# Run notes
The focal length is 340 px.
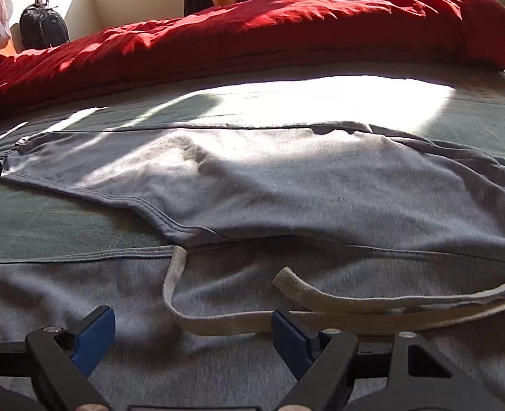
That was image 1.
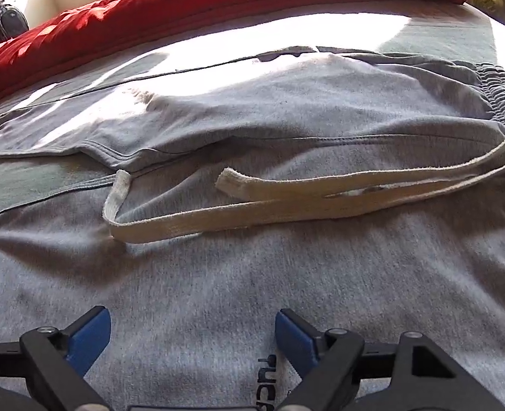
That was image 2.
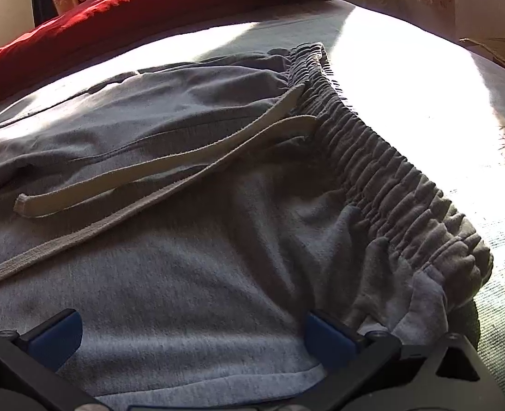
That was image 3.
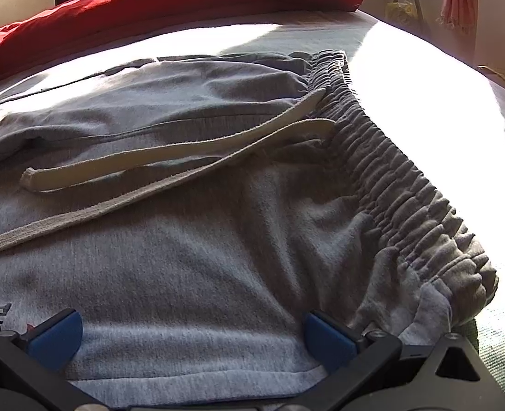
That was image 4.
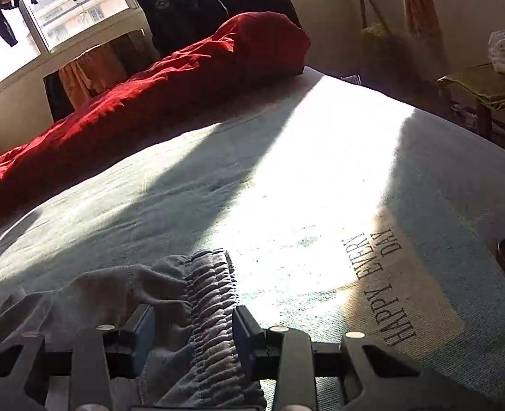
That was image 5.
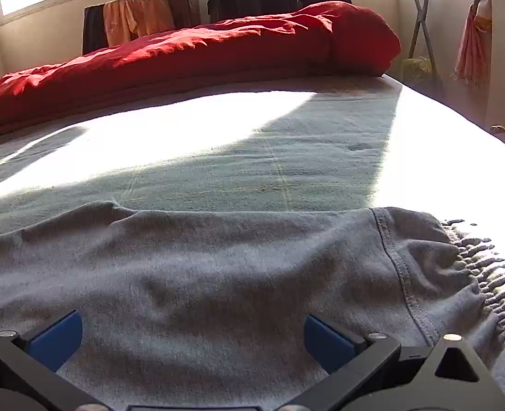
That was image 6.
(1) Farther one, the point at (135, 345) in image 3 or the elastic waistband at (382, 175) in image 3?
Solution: The elastic waistband at (382, 175) in image 3.
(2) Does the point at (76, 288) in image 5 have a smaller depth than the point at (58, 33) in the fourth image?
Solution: Yes.
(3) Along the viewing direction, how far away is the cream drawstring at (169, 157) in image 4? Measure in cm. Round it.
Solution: 21 centimeters.
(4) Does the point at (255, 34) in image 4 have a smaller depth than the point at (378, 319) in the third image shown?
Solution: No.
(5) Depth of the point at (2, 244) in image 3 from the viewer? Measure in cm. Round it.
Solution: 20 centimeters.
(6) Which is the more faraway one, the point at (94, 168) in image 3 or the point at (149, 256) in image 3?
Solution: The point at (94, 168) in image 3.
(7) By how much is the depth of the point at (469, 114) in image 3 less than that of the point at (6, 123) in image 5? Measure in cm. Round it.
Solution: 195 centimeters.
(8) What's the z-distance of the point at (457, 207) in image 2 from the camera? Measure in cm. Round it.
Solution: 18 centimeters.
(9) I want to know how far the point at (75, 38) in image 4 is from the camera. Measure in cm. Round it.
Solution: 68 centimeters.
